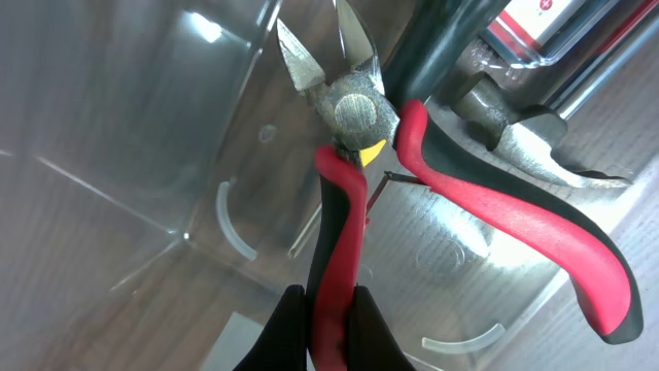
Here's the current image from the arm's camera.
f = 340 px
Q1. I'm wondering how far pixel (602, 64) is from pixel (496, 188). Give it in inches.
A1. Just about 3.3 inches.

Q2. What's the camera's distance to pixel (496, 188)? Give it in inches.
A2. 3.2 inches or so.

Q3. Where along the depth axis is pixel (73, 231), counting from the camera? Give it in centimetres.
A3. Depth: 16.7 centimetres.

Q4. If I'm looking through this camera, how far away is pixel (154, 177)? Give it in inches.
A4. Around 6.1 inches.

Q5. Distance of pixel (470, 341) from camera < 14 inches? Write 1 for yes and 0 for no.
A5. 1

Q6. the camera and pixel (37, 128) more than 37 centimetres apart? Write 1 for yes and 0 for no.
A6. 0

